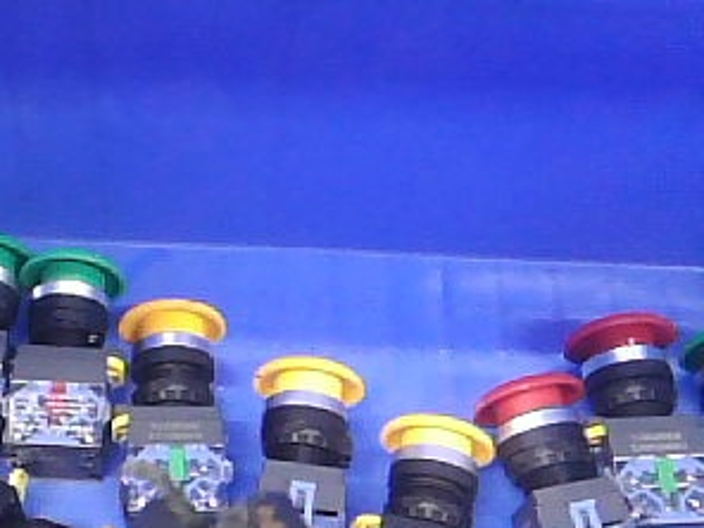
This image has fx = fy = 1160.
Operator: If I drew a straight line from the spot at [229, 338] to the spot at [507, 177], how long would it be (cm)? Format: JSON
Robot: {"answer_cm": 11.7}
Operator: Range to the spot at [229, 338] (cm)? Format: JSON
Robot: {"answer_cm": 43.4}
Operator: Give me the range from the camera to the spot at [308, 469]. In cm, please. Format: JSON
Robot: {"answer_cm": 36.9}
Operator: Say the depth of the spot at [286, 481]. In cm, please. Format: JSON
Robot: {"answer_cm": 36.6}
